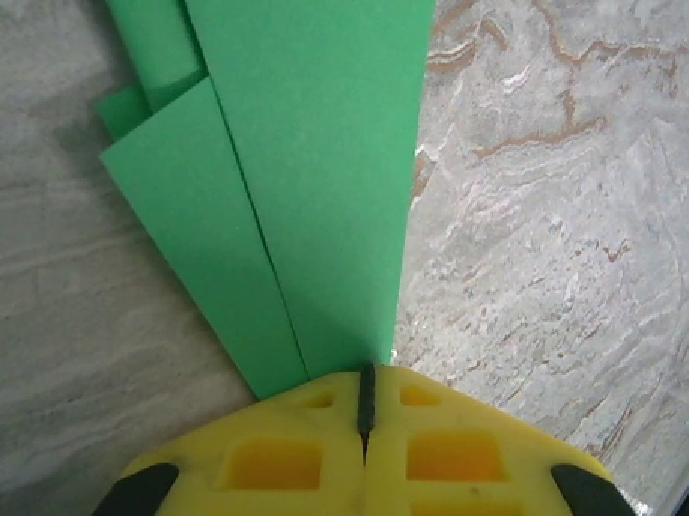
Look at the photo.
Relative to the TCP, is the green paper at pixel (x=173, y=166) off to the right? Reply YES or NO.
NO
